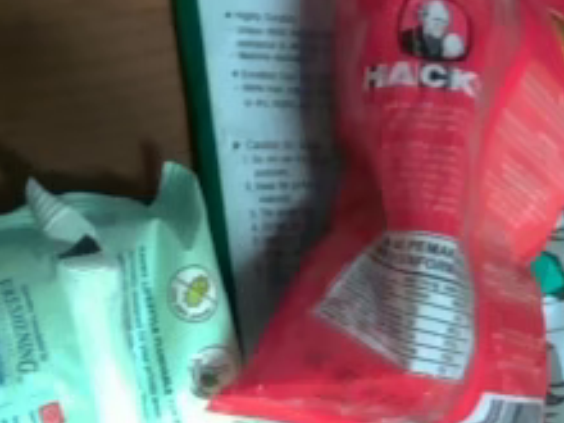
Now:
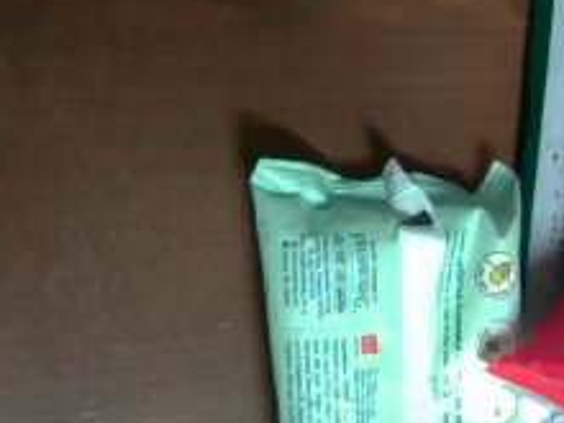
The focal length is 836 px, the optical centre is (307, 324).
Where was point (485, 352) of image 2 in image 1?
[202, 388]
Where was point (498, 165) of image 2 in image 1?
[171, 165]
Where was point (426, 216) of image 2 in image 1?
[90, 242]
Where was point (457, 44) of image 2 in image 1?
[91, 33]
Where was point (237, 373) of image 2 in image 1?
out of view
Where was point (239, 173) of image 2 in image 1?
out of view
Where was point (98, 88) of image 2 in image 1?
out of view
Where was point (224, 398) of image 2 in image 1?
out of view
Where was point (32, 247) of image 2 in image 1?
out of view
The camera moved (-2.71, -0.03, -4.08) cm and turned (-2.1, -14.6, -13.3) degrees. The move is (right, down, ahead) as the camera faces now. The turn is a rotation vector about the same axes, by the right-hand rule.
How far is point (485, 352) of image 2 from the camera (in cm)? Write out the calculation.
In image 1: (202, 388)
Lens distortion: small
Without the rotation = (202, 388) rotated by (2.1, 14.6, 13.3) degrees = (406, 356)
Shift in x = 406 - 485 = -79 px
Pixels from centre = 406 - 307 = 99 px
Depth = (focal length * move right - pixels from centre * move ahead) / shift = (836 * (-2.71) - 99 * (-4.08)) / (-79) = (-2265.56 - (-403.92)) / (-79) = -1861.64 / (-79) = 23.6 cm
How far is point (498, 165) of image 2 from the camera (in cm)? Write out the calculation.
In image 1: (171, 165)
Lens distortion: small
Without the rotation = (171, 165) rotated by (2.1, 14.6, 13.3) degrees = (427, 131)
Shift in x = 427 - 498 = -71 px
Pixels from centre = 427 - 307 = 120 px
Depth = (focal length * move right - pixels from centre * move ahead) / shift = (836 * (-2.71) - 120 * (-4.08)) / (-71) = (-2265.56 - (-489.6)) / (-71) = -1775.96 / (-71) = 25.0 cm
